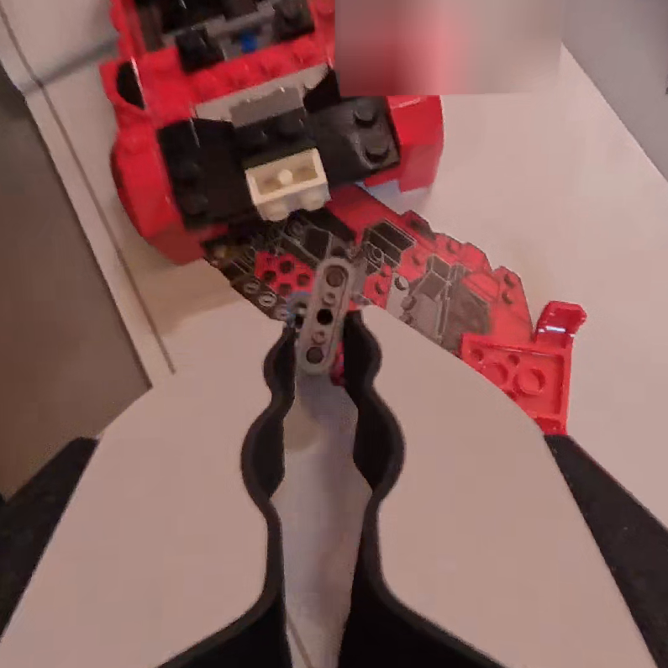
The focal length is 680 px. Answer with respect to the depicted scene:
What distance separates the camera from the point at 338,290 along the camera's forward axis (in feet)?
0.471

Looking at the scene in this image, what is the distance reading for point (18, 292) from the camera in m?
0.174

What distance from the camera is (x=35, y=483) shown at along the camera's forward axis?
0.281 feet

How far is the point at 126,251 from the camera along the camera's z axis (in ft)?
0.563

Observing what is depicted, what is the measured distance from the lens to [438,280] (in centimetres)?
15.8
